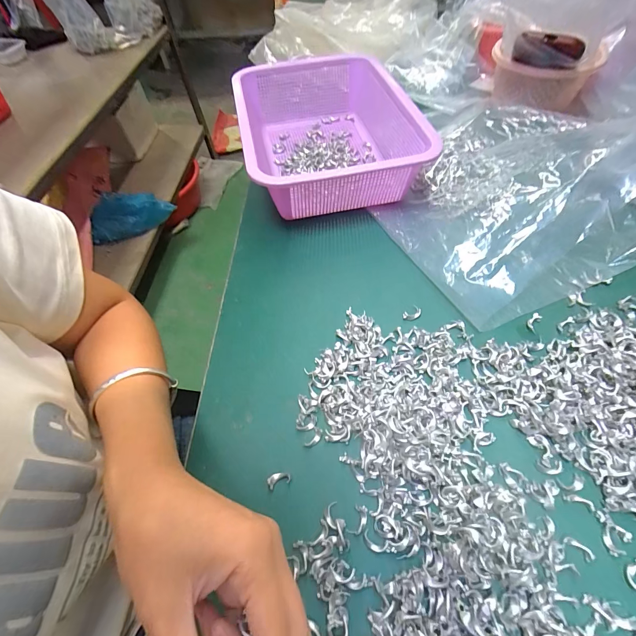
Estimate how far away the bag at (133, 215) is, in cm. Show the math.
Edges: (90, 219), (175, 207)
Real size: about 30.4 cm
Apparent size = sqrt((175 - 90)^2 + (219 - 207)^2) = 86 px
Focal length: about 330 px
Depth = focal length * real size / apparent size = 330 * 30.4 / 86 = 116.7 cm
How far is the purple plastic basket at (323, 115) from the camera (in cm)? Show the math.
Edges: (241, 139), (442, 139)
Real size: about 27.6 cm
Apparent size = 442 - 241 = 201 px
Depth = focal length * real size / apparent size = 330 * 27.6 / 201 = 45.3 cm
